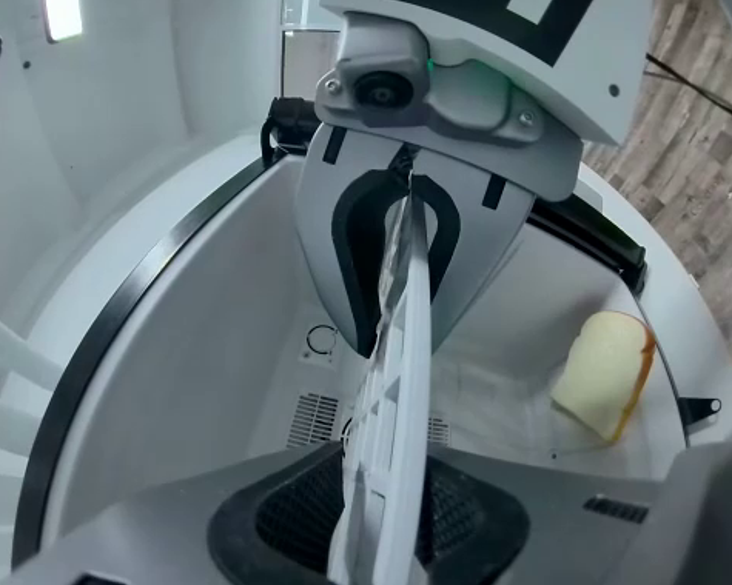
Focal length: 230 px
Q1. For this image, determine the depth of the point at (x=315, y=188). I need it in cm. A rough figure will do. Answer in a sentence.
A1. That's 9 centimetres.

Q2. Does the point at (x=518, y=234) or the point at (x=419, y=140) sit farther from the camera? Answer in a sentence.
A2. I think the point at (x=518, y=234).

Q3. Could you estimate how far the point at (x=423, y=210) is from the camera, in cm? A rough figure will do. Tell me briefly.
A3. Close to 13 centimetres.

Q4. The point at (x=555, y=319) and the point at (x=315, y=188): distance, in cm? A rough figure will do. Tell me briefly.
A4. About 34 centimetres apart.

Q5. From this vantage point, how far off is the point at (x=555, y=319), in cm? A rough figure will do. Tell me briefly.
A5. Approximately 27 centimetres.

